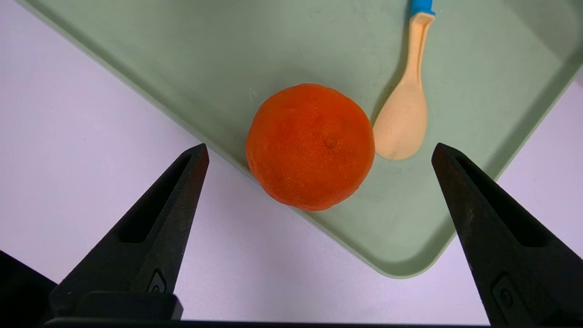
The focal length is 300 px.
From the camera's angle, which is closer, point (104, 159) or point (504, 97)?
point (104, 159)

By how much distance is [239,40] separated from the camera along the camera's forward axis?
20.6 cm

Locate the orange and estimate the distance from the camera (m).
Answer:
(311, 146), 0.142 m

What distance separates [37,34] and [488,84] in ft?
1.069

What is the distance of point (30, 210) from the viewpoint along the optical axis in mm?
199

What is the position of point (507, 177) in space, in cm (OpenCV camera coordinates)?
(17.7, 0.9, 24.3)

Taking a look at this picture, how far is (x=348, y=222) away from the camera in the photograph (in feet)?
0.744

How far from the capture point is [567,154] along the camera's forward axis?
0.816 feet

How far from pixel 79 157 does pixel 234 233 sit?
0.118 metres

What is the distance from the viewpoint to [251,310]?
8.78 inches

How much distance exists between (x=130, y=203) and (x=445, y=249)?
0.245m

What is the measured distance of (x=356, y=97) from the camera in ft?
0.721

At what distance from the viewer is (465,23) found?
0.226 m

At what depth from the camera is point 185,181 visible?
95mm

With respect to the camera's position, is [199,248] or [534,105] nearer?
[199,248]

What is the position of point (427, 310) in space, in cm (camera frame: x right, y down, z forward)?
(11.0, 12.0, 24.2)

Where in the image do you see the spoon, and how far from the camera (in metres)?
(405, 114), 0.212 metres

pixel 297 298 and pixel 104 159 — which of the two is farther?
pixel 297 298

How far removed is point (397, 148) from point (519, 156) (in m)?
0.112
